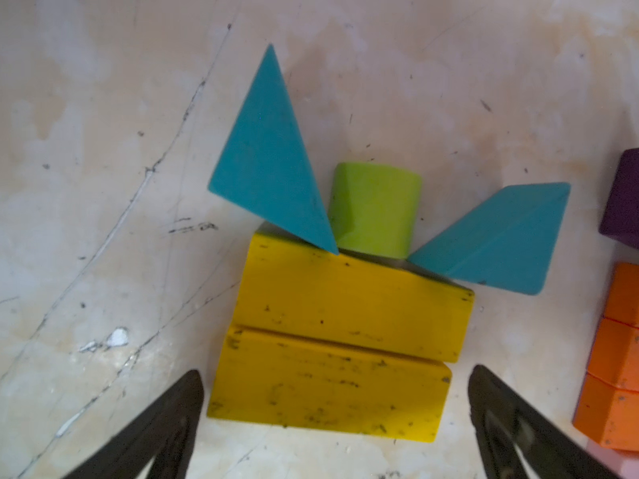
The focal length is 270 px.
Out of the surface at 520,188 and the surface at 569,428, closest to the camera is the surface at 520,188.
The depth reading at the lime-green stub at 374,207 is 9.4 centimetres.
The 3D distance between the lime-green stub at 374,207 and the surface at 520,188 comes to 6.7 centimetres.
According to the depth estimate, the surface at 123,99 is 9.1 centimetres from the camera.
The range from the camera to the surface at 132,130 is 9.2 centimetres.
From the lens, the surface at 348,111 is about 10.5 centimetres away.
